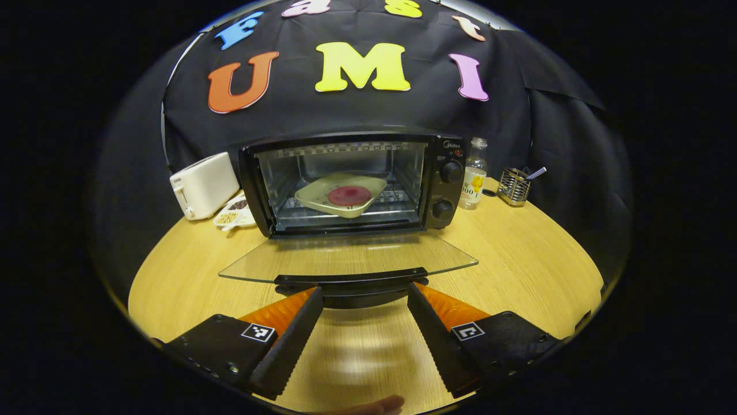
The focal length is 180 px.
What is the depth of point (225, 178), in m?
0.425
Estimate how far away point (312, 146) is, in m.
0.208
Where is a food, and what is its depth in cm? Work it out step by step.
Position in the image: (349, 195)
Opposite edges: (328, 195), (371, 195)
Size in pixels = 371 - 328 = 43 px
True size ≈ 7.7 cm
Depth = focal length × true size / size in pixels = 180 × 7.7 / 43 = 32.2 cm
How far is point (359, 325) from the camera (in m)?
0.174
